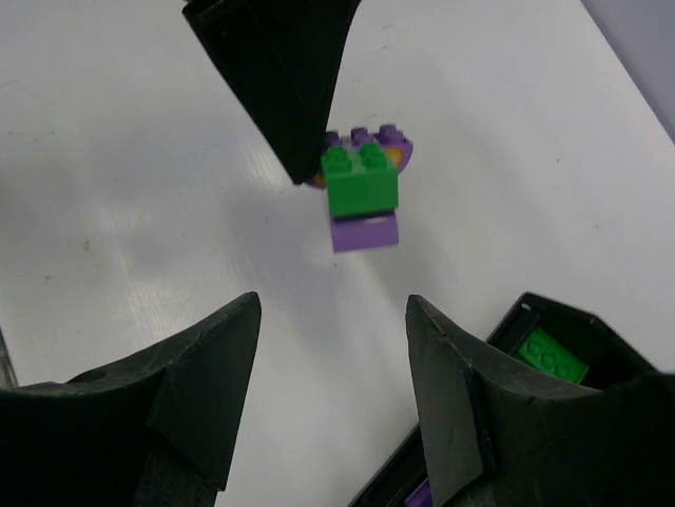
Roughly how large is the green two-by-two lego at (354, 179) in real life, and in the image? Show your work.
Physical span ≈ 3.1 cm
Edges: (326, 183), (397, 174)
Apparent span = √((397 − 326)² + (183 − 174)²) = 72 px
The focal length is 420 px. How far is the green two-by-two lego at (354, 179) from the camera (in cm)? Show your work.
Distance = focal length × physical span ÷ apparent span = 420 × 3.1 ÷ 72 = 18.1 cm
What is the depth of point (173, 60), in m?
0.418
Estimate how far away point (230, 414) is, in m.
0.113
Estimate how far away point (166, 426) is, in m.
0.074
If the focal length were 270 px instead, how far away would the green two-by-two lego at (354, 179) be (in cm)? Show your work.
Distance = focal length × physical span ÷ apparent span = 270 × 3.1 ÷ 72 = 11.6 cm
